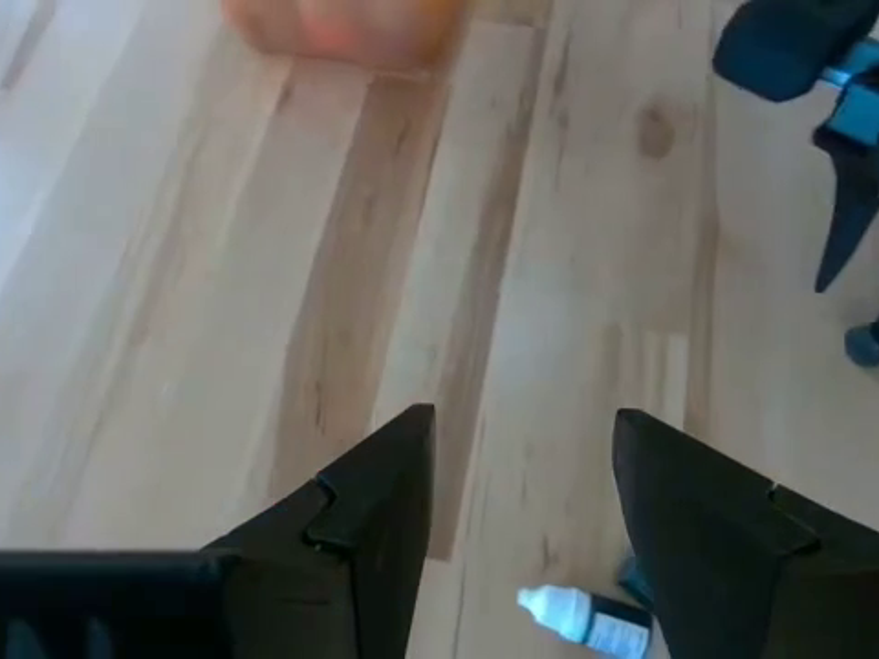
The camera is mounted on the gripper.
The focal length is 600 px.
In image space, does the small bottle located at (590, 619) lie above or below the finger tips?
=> below
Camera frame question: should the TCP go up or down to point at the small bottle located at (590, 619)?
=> down
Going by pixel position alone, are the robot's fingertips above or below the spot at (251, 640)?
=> above
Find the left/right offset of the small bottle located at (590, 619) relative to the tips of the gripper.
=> right 30 mm
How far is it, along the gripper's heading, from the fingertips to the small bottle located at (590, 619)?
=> about 72 mm
